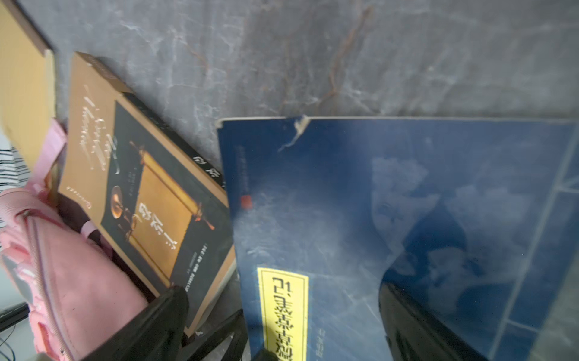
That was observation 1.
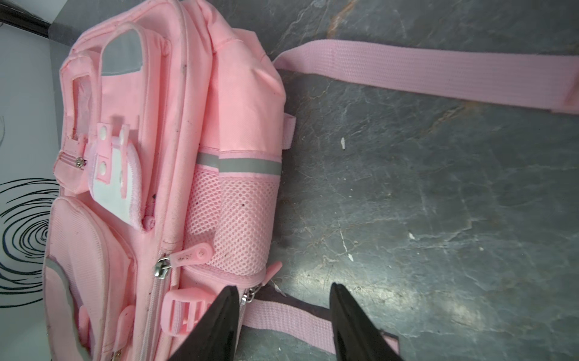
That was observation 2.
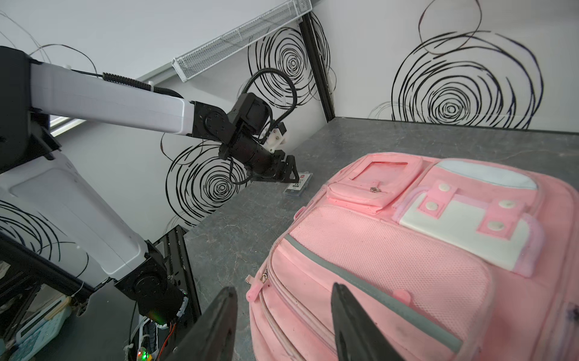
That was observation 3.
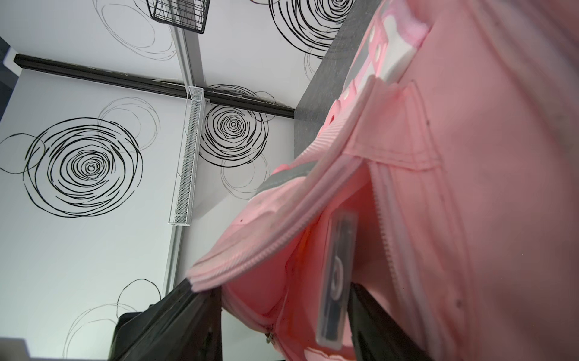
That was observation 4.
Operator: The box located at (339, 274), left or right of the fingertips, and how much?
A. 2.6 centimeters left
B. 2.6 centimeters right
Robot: B.
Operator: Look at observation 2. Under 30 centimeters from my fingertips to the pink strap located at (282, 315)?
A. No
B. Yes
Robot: B.
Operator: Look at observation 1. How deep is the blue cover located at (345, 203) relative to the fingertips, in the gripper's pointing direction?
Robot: 1.2 centimeters.
